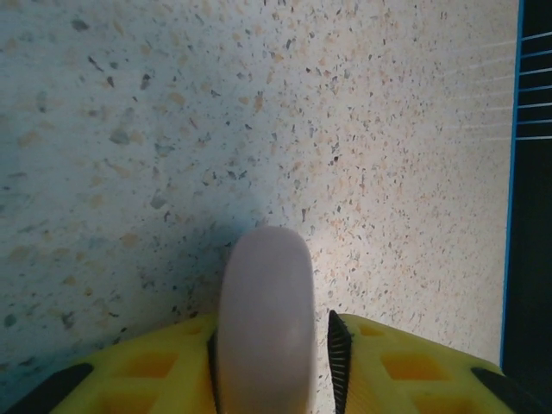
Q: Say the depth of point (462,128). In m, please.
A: About 0.236 meters.
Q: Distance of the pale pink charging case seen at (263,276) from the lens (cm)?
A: About 6.6 centimeters.
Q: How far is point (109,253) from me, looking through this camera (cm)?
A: About 7.5 centimeters.
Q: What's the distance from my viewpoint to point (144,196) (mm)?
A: About 80 millimeters.
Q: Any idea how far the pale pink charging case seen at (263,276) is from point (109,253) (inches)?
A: About 1.4 inches.
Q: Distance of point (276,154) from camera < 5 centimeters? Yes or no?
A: No.
